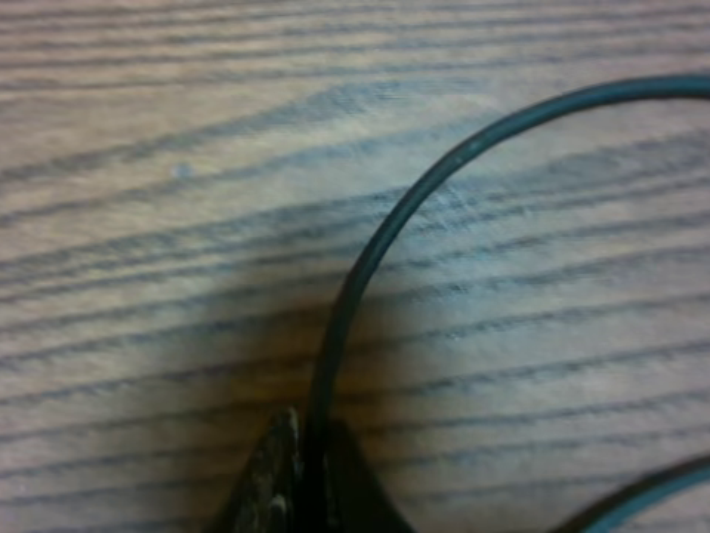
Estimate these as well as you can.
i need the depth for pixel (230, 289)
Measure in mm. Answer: About 102 mm.
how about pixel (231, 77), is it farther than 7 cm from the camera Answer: Yes.
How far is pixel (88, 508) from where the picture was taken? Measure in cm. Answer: About 9.7 cm.
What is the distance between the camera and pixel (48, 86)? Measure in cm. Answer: About 10.6 cm.
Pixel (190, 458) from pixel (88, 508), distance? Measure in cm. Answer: About 2.4 cm.
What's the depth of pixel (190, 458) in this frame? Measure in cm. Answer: About 9.8 cm.
